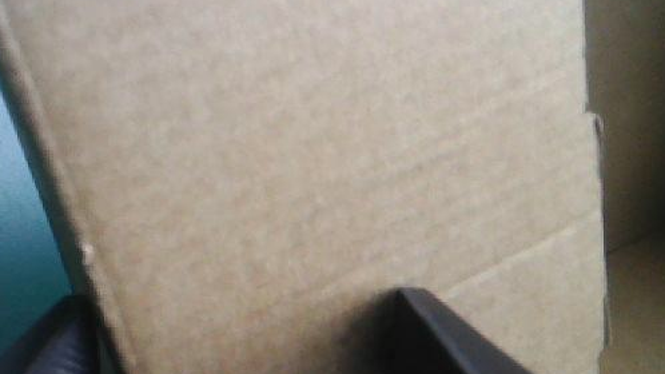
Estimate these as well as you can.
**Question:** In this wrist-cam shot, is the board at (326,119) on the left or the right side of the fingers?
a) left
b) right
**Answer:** b)

